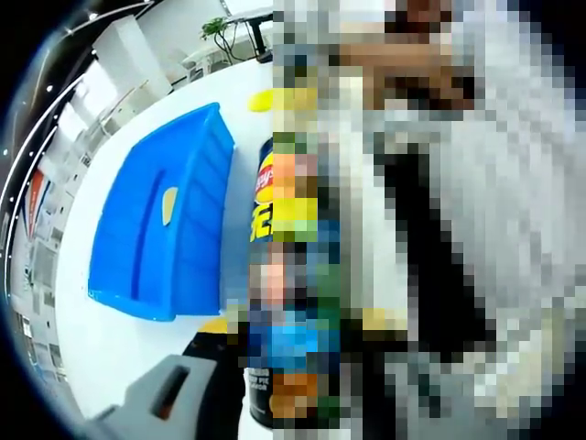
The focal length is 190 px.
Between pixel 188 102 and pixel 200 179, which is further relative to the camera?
pixel 188 102

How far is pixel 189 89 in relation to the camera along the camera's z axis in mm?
438

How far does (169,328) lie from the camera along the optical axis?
15.1cm

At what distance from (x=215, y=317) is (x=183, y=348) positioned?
59 mm

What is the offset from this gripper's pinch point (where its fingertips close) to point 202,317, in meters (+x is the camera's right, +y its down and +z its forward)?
(-0.090, 0.040, 0.030)

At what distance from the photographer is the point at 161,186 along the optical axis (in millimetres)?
234

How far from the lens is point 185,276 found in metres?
0.114

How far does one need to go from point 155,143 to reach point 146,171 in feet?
0.173

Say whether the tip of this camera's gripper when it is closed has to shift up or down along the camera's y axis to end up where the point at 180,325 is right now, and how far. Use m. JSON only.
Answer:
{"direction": "down", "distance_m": 0.055}

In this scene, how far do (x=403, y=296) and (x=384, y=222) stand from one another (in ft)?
0.227

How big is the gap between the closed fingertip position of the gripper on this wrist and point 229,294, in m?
0.072

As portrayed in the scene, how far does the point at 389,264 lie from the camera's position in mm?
151

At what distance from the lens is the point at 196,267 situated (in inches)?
5.16

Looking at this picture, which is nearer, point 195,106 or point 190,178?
point 190,178

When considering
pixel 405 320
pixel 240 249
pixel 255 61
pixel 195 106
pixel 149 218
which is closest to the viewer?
pixel 405 320

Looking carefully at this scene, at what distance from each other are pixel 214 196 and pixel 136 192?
0.511ft

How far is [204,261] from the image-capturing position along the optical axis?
14.6cm

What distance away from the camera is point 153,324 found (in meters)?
0.154

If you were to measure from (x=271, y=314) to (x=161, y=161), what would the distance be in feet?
0.946

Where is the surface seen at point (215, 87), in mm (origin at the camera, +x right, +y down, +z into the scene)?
(-219, -357, 380)

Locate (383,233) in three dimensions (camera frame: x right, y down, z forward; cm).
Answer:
(7.6, 0.9, 16.2)

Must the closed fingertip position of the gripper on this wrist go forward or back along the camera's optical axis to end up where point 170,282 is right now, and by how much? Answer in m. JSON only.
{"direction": "back", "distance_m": 0.029}

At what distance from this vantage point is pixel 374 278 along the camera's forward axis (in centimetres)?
14.8

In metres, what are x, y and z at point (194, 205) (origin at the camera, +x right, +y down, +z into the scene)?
(-0.084, -0.014, 0.139)

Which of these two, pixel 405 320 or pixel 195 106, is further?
pixel 195 106

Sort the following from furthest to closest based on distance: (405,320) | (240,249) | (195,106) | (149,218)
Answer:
(195,106), (149,218), (240,249), (405,320)

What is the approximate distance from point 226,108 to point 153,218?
0.784ft
